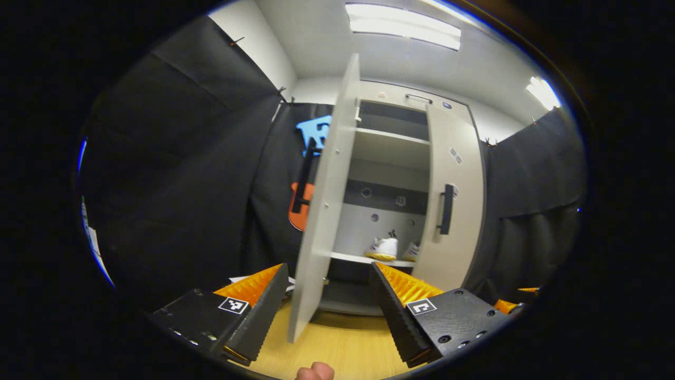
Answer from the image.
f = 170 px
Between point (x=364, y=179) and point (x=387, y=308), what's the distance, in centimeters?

67.9 centimeters

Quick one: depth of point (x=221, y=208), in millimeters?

646 millimeters

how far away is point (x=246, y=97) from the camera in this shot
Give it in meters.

0.686 meters

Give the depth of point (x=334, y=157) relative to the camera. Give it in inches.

9.4 inches

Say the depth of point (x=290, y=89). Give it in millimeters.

1680 millimeters

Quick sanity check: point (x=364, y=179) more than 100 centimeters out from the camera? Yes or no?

no

